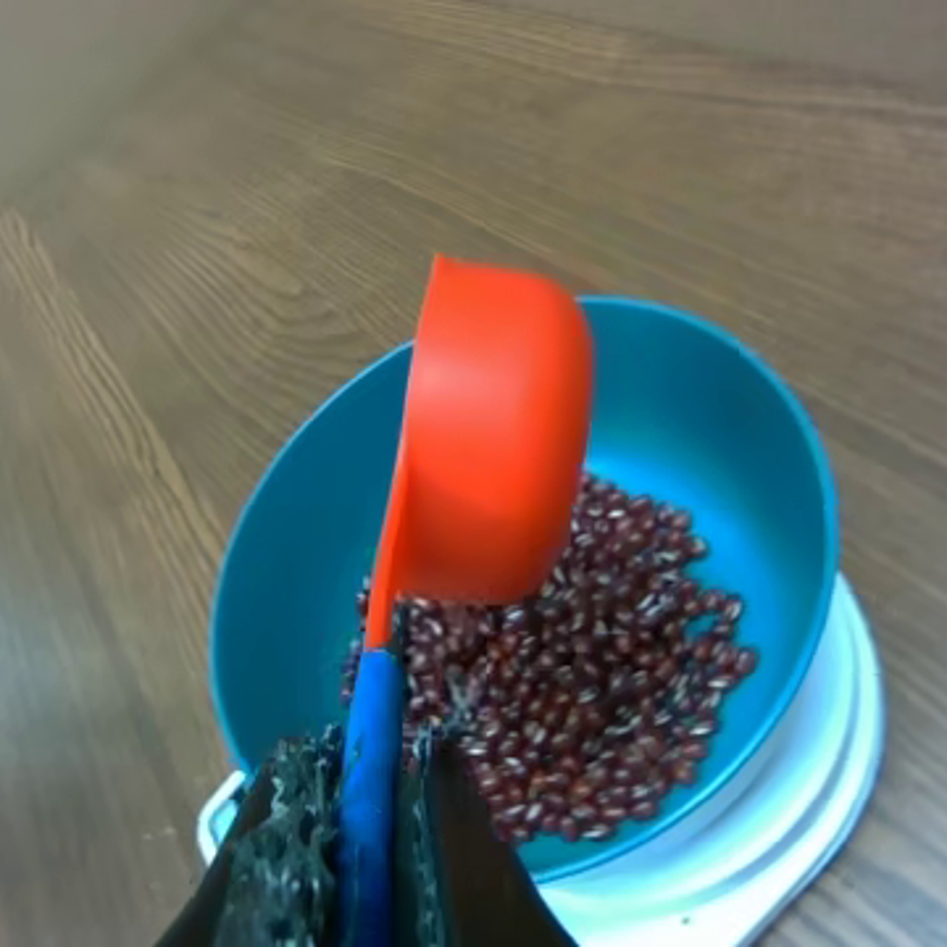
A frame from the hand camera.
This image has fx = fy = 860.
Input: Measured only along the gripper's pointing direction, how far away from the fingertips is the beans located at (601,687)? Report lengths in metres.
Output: Roughly 0.119m.
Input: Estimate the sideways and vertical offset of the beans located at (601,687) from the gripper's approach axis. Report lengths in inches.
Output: 2.2in to the right, then 3.2in down.
